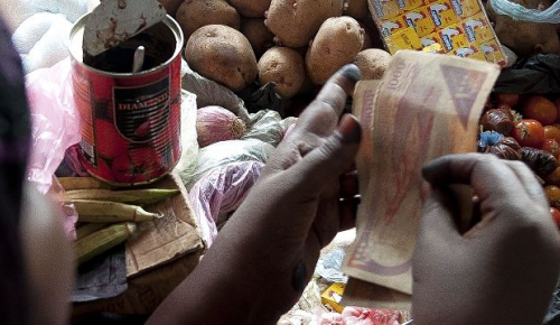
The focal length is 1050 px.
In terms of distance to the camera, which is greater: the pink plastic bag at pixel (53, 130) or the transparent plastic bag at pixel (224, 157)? The transparent plastic bag.
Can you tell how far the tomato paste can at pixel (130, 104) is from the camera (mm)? 744 mm.
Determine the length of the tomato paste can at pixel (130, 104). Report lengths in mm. 107 mm.
